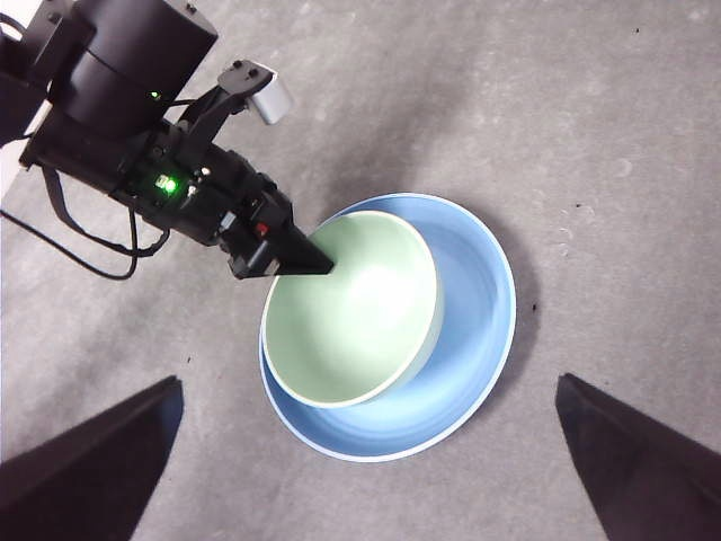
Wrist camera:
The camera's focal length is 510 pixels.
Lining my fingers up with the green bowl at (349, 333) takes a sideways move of 1.5 cm to the left.
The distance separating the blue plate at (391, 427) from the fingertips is 22.9 cm.
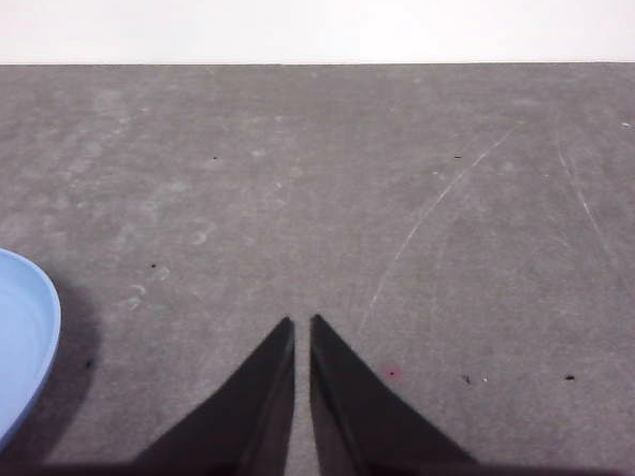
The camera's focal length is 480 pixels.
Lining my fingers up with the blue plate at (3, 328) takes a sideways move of 16.8 cm to the left.
